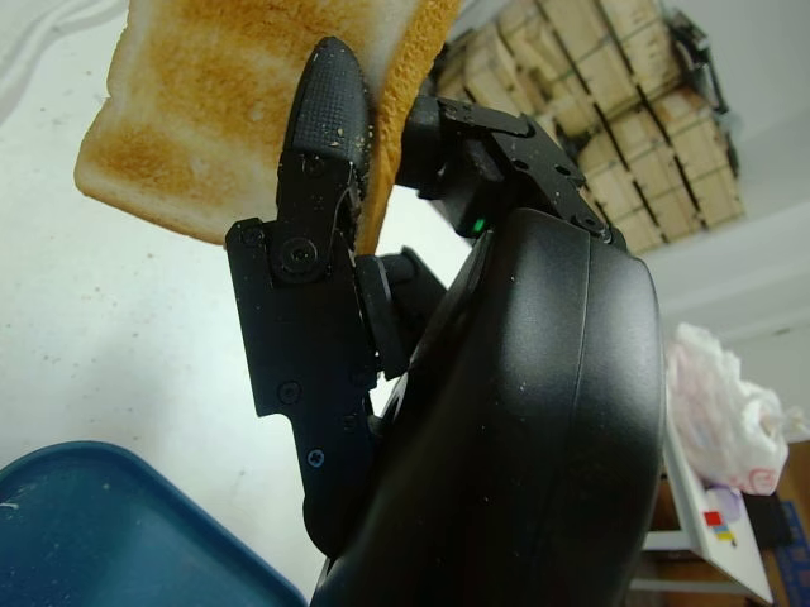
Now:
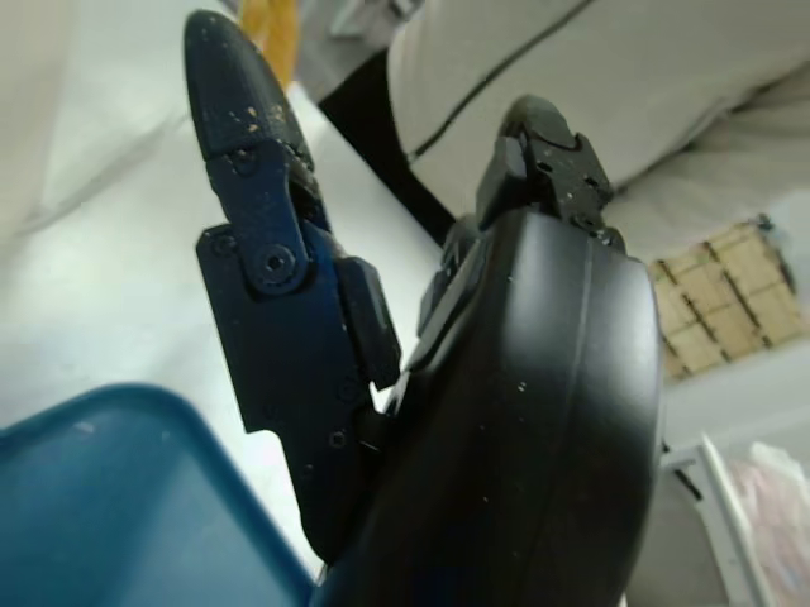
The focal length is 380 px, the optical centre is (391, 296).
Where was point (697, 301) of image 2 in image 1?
[646, 187]
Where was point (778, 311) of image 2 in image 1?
[719, 195]
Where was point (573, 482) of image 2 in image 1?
on the gripper
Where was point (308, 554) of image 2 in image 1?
[281, 559]
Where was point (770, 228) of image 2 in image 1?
[724, 112]
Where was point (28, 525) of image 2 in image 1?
out of view
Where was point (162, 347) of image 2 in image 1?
[81, 381]
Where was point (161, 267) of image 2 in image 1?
[56, 278]
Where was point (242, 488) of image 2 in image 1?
[203, 522]
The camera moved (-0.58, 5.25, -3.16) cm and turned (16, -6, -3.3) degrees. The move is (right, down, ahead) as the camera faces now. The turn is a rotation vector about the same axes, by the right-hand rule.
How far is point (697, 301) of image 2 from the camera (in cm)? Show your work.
In image 1: (646, 187)
Lens distortion: small
Without the rotation = (646, 187) rotated by (-16, 6, 3.3) degrees = (701, 308)
Disparity in y = 308 - 301 = 7 px, too small to triangulate
Estimated depth: about 285.4 cm
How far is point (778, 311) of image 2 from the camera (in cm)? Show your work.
In image 1: (719, 195)
Lens distortion: too large to triangulate
Estimated depth: about 269.1 cm
